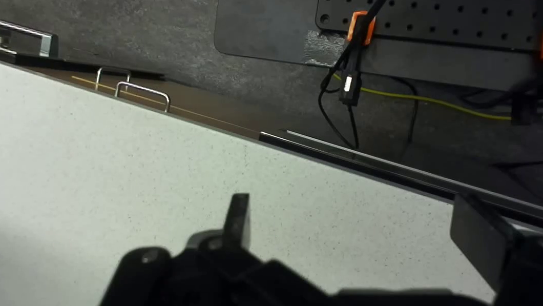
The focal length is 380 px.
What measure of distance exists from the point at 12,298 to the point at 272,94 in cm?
102.1

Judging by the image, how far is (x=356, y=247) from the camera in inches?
19.02

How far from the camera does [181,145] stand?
21.13 inches

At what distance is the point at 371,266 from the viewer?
48.1 centimetres

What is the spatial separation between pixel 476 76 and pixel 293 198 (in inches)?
10.70

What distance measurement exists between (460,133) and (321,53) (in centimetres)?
88.4

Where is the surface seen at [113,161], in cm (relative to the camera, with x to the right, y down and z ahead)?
(-23.9, 1.3, 57.2)

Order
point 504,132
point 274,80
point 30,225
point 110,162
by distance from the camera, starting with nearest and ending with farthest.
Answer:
point 110,162
point 30,225
point 504,132
point 274,80

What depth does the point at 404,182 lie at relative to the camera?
483 millimetres

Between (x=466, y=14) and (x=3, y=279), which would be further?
(x=3, y=279)

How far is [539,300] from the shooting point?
0.273 ft

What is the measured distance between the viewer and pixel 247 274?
94 millimetres

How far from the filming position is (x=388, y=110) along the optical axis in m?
1.299

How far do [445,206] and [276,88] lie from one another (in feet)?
3.453

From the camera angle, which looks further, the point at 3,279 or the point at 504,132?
the point at 504,132

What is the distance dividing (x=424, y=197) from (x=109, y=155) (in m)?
0.450

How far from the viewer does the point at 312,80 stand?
139.3 centimetres

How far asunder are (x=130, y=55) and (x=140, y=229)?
121.0 centimetres

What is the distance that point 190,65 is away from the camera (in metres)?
1.520

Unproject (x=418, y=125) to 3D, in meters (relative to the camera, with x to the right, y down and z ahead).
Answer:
(0.500, -0.094, 1.276)

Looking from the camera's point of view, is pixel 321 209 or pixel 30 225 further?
pixel 30 225

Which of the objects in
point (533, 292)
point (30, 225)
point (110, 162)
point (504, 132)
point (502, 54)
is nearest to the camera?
point (533, 292)

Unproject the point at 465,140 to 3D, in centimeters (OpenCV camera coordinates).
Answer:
(64.5, -4.2, 123.9)
